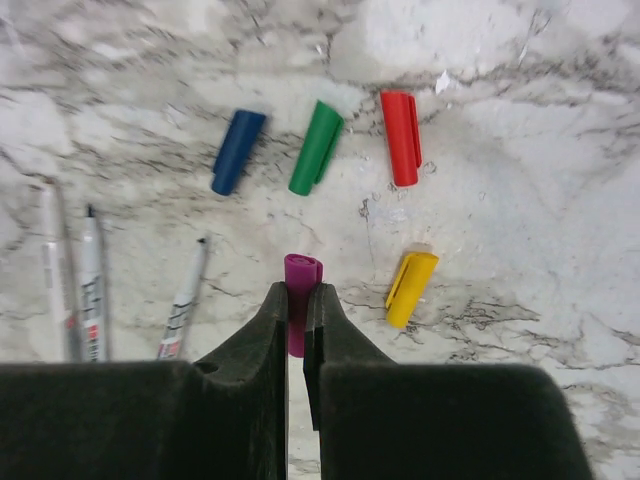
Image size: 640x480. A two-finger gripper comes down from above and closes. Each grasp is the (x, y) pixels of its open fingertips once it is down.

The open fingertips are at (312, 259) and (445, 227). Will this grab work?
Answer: No

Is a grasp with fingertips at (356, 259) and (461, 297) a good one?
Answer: Yes

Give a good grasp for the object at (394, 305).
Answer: [[380, 343], [437, 219]]

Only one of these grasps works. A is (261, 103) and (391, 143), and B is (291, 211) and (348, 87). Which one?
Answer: B

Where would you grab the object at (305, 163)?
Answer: [[296, 209], [336, 84]]

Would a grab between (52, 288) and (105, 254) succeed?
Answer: No

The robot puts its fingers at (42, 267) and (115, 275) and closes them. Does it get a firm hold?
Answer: Yes

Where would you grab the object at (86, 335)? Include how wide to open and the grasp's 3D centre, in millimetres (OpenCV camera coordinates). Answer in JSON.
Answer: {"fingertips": [[36, 279], [124, 290]], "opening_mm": 50, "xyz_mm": [-131, 23, 212]}

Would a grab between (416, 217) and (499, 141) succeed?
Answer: No

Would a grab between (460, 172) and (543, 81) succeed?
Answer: No

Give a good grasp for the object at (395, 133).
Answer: [[390, 68], [410, 202]]

